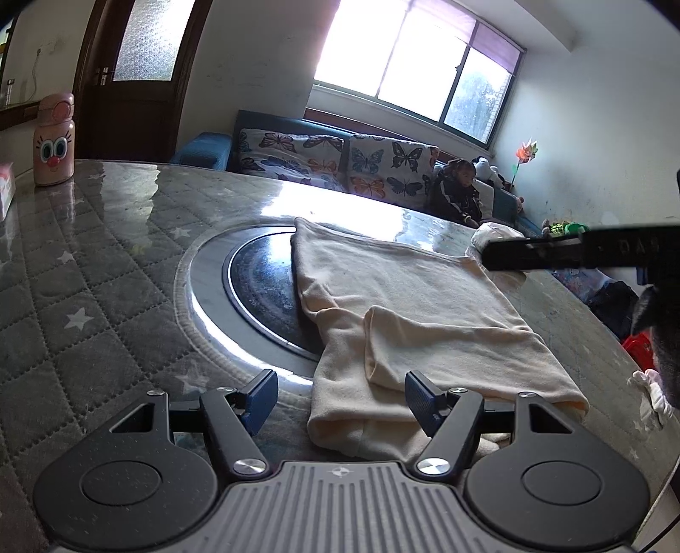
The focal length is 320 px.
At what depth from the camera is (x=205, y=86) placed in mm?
1443

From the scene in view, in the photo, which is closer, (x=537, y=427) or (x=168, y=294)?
(x=537, y=427)

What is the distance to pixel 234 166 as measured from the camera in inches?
60.07

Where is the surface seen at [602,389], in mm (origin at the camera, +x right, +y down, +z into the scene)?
(345, 118, 297)

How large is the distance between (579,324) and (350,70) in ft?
8.647

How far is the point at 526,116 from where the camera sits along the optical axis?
7.569 ft

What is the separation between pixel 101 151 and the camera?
1506 millimetres

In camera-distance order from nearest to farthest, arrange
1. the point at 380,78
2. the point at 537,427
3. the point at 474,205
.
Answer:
1. the point at 537,427
2. the point at 474,205
3. the point at 380,78

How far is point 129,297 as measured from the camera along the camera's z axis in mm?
205

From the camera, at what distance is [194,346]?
193 mm

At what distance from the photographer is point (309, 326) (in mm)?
253

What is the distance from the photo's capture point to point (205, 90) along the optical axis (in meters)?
1.457

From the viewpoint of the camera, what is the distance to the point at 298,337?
23.8 centimetres

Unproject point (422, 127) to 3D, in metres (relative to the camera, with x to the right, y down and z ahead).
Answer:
(0.733, -1.556, 2.488)

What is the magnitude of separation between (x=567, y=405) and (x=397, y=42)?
2.997 metres

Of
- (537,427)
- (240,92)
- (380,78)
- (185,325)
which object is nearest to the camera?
(537,427)

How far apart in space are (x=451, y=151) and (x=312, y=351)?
305.1cm

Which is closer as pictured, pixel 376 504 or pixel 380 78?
pixel 376 504

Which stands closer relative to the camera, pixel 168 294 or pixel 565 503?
pixel 565 503

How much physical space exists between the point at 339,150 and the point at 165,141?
1.144 m

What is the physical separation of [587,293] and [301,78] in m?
2.307

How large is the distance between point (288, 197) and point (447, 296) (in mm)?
299

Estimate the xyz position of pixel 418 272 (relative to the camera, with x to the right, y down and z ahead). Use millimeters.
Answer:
(99, -35, 393)
